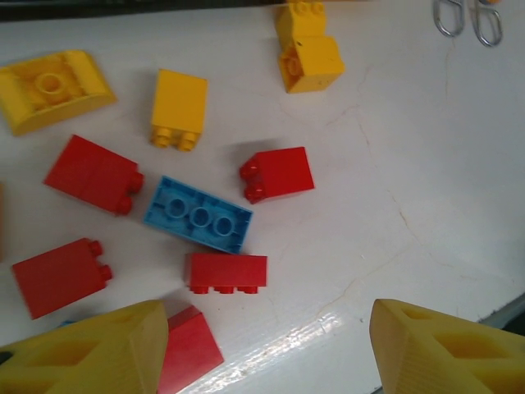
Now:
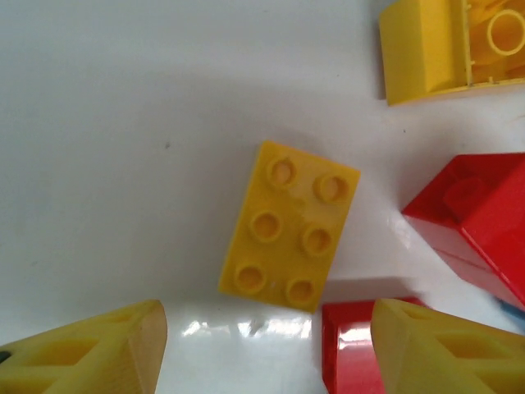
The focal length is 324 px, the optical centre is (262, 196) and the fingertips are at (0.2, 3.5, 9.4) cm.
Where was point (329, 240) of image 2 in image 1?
out of view
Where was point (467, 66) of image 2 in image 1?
[30, 104]
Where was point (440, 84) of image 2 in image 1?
[23, 115]
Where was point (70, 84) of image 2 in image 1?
out of view
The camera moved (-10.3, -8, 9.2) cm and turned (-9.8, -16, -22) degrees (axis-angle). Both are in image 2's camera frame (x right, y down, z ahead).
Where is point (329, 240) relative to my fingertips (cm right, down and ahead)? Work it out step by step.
In image 1: out of view, so can't triangulate
Depth by eye ≈ 9.7 cm
Right of the camera = (x - centre x) · depth / focal length = (329 - 262) · 9.7 / 324 = 2.0 cm
Down from the camera = (y - centre y) · depth / focal length = (240 - 196) · 9.7 / 324 = 1.3 cm
Offset = (right, down, depth) - fingertips = (2.0, 1.3, 9.7) - (0.2, 3.5, 9.4) = (1.8, -2.2, 0.3) cm
Is that point where the fingertips would close? maybe
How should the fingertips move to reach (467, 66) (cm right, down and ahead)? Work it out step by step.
In image 1: (30, 104)
Lens distortion: small
Corrected for the turn = (30, 104) rotated by (9.8, 16, 22) degrees = (188, -4)
Parallax in x = 188 - 467 = -279 px
Pixels from centre = 188 - 262 = -74 px
Depth = (focal length · move right - pixels from centre · move ahead) / parallax = (324 · (-10.3) - (-74) · 9.2) / (-279) = (-3337.2 - (-680.8)) / (-279) = -2656.4 / (-279) = 9.5 cm
Right of the camera = (x - centre x) · depth / focal length = (467 - 262) · 9.5 / 324 = 6.0 cm
Down from the camera = (y - centre y) · depth / focal length = (66 - 196) · 9.5 / 324 = -3.8 cm
Offset = (right, down, depth) - fingertips = (6.0, -3.8, 9.5) - (0.2, 3.5, 9.4) = (5.8, -7.3, 0.1) cm
Is that point where the fingertips would close? no
